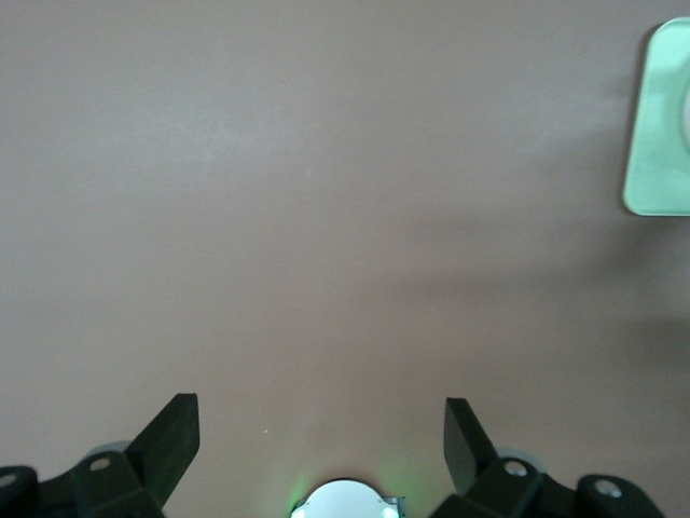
The distance separating the surface at (636,215) and the surface at (317,63) is roughly 52.5 centimetres.
In this image, the depth of the surface at (217,302) is roughly 65.7 centimetres.
The surface at (317,63) lies at roughly 58.3 centimetres from the camera.
From the surface at (525,257) to the surface at (217,302) it is 48.5 centimetres.
The estimated distance from the surface at (488,299) to the surface at (36,314) is 72.0 centimetres.
From the look of it, the surface at (525,257) is 64.1 centimetres from the camera.
